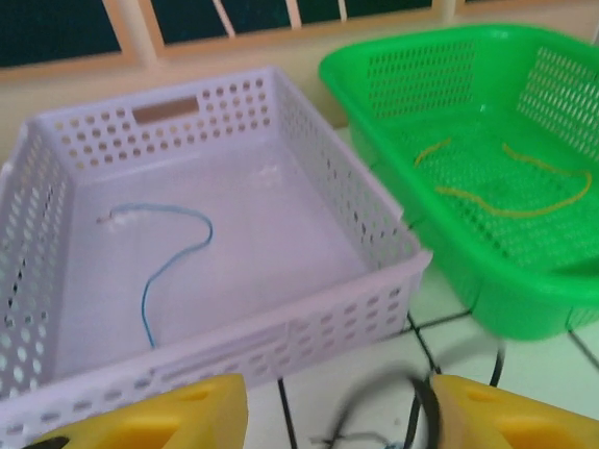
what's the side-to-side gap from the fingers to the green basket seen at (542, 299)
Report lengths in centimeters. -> About 10 centimeters right.
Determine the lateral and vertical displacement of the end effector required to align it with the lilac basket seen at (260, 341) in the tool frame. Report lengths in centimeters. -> You'd move 4 centimeters left and 8 centimeters down.
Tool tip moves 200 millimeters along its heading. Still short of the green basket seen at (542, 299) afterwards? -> no
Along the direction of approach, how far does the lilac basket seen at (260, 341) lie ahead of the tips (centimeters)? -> 11 centimeters or so.
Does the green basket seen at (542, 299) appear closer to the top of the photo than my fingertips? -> Yes.
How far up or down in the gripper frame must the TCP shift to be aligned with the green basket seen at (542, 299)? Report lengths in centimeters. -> It's 4 centimeters down.
